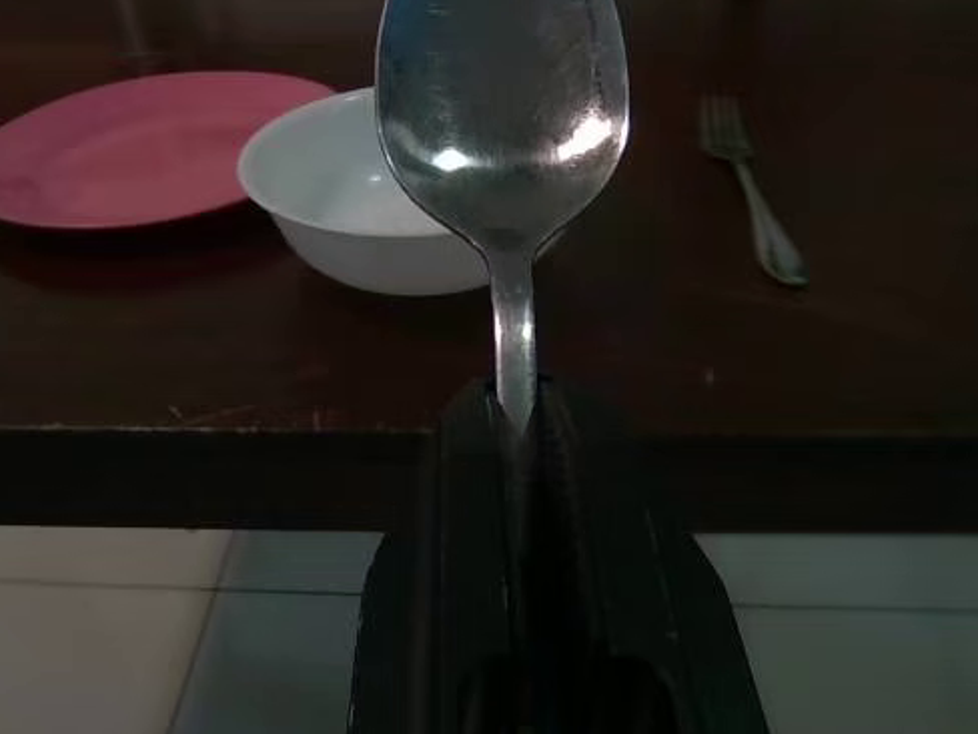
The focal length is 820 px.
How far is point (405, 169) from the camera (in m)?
0.131
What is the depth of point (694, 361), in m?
0.297
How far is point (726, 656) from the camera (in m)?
0.067
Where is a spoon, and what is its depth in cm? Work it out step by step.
Location: (504, 69)
Edge pixels: (383, 146), (624, 146)
Span in pixels = 624 - 383 = 241 px
True span ≈ 3.8 cm
Depth = focal length · true span / span in pixels = 820 · 3.8 / 241 = 12.9 cm
